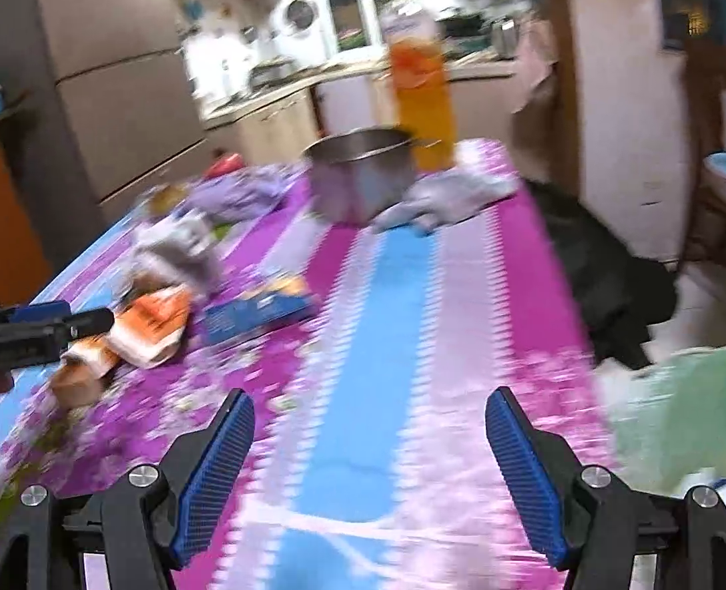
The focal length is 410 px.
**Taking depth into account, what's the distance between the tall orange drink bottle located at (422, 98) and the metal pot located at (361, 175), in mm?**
185 millimeters.

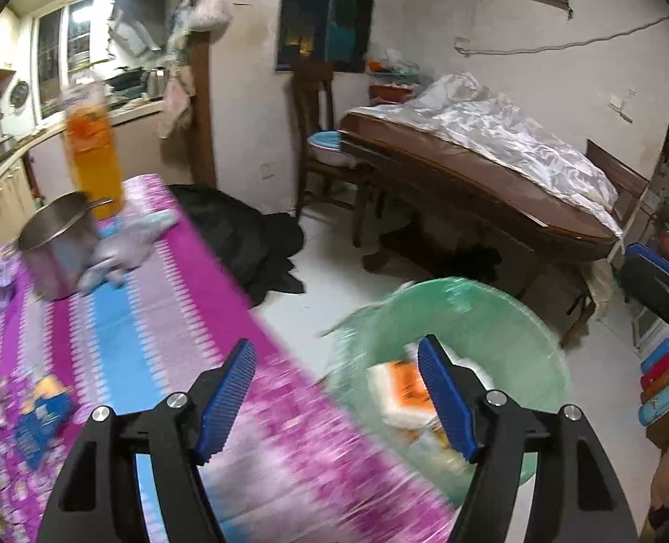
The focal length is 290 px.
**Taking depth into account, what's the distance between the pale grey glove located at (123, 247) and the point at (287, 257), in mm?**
1158 millimeters.

